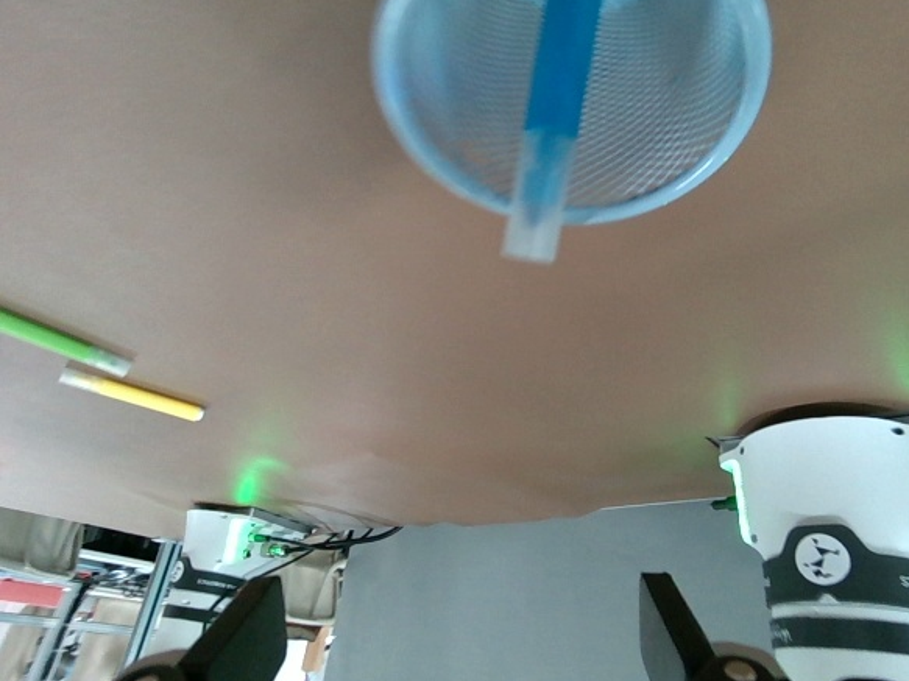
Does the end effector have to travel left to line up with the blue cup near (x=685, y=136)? No
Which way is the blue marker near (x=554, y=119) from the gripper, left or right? Right
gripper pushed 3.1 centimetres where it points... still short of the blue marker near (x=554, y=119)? No
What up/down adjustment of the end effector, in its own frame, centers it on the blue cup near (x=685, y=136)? Up by 12.1 centimetres
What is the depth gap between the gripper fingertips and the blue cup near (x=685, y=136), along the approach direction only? 1.5 centimetres
